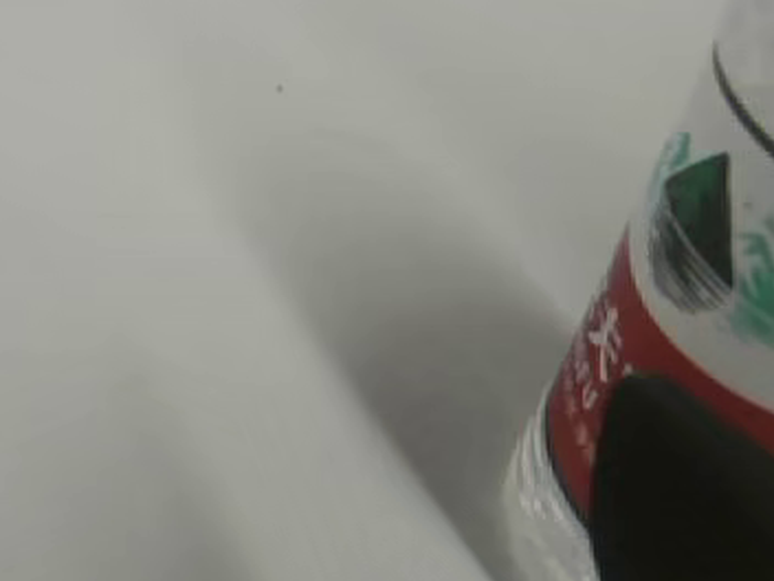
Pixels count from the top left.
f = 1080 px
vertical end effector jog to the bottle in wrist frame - up: 0.1 centimeters
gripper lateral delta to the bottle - right: 7.0 centimeters
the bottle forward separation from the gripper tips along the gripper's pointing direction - 2.9 centimeters
